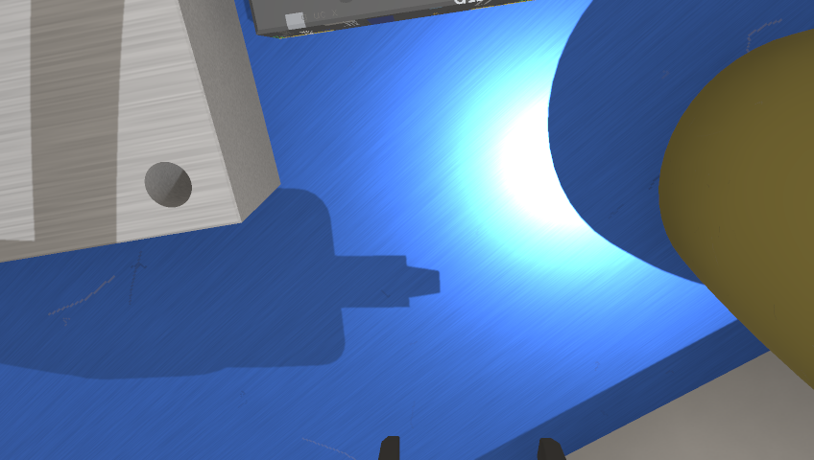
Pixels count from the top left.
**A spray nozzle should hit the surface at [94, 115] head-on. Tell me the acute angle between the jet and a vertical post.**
approx. 0°

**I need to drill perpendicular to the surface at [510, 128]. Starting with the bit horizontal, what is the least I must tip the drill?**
approx. 90°

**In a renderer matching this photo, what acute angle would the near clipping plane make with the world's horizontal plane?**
approx. 18°

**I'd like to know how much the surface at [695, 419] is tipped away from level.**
approx. 90°

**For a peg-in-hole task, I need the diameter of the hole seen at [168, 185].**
approx. 0.01 meters

